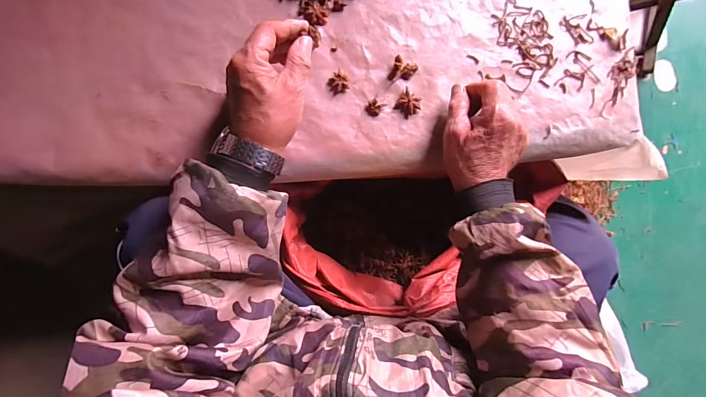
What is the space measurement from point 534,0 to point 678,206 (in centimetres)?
100.7

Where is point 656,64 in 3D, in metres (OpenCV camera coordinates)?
(0.934, -0.411, 1.104)

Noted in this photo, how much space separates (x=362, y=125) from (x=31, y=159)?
34.5cm

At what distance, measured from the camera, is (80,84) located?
37.5 cm

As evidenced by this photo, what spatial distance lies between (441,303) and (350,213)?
20.8cm

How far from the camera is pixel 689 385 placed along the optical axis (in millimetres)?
1059

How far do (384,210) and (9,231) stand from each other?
67.3 centimetres

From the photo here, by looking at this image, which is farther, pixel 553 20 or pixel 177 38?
pixel 553 20

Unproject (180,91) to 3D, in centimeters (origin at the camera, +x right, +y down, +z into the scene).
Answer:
(-18.6, -11.6, 38.9)

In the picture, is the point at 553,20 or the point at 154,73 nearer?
the point at 154,73

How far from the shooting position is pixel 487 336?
36.7cm

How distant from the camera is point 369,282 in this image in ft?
1.84

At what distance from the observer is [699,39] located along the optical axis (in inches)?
44.57

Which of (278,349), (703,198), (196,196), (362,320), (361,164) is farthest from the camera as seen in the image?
(703,198)

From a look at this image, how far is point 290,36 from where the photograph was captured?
346 millimetres

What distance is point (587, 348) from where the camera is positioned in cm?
32.1

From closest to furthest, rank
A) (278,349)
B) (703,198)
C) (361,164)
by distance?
1. (278,349)
2. (361,164)
3. (703,198)

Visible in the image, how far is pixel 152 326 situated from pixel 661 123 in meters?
1.40

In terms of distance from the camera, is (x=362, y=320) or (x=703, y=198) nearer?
(x=362, y=320)

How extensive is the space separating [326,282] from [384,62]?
11.82 inches

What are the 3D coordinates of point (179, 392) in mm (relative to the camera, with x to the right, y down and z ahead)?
(-136, 152, 283)

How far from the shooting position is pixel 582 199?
99.5 centimetres

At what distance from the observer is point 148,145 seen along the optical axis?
1.262ft
